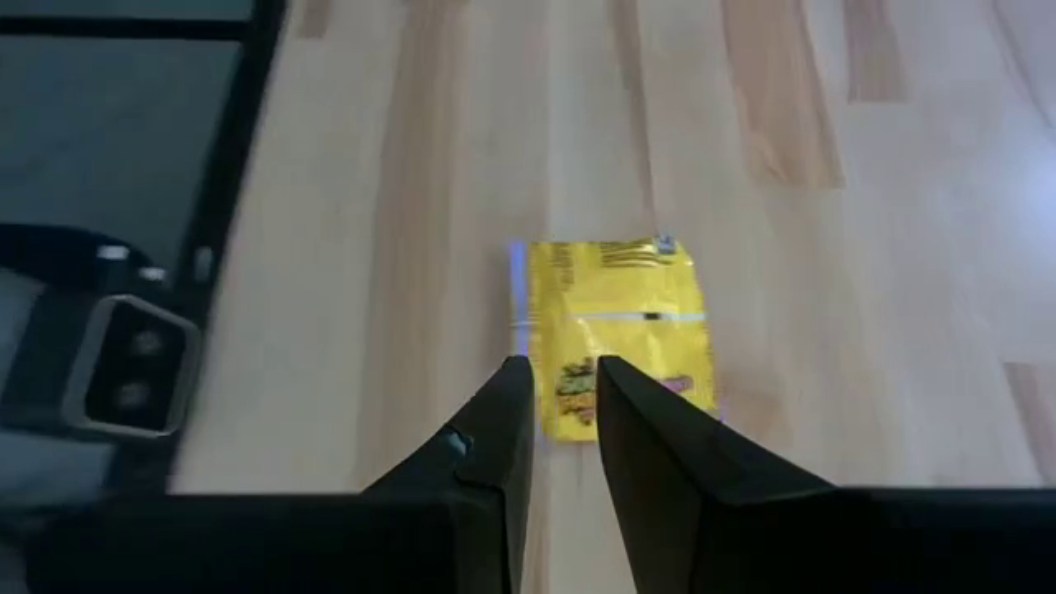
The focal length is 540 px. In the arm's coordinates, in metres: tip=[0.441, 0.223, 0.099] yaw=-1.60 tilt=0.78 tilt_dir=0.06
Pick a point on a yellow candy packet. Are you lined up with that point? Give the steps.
Yellow candy packet: pixel (606, 294)
Spot straight below the gripper: (574, 453)
Error right in the image: about 0.014 m
Error up in the image: about 0.056 m
Image right, in the arm's axes = (cos(yaw), sin(yaw)) = (cos(-1.60), sin(-1.60)) = (-0.029, -1.000)
Image up, in the arm's axes = (-sin(yaw), cos(yaw)) = (1.000, -0.029)
Move = error right * image right + error up * image up = 0.014 * (-0.029, -1.000) + 0.056 * (1.000, -0.029) = (0.056, -0.016) m
New position = tip + move = (0.441, 0.223) + (0.056, -0.016) = (0.497, 0.207) m
Distance to move = sqrt(0.056^2 + (-0.016)^2) = 0.058 m
Lined up (within 0.02 m)? 0.058 >= 0.02, so no
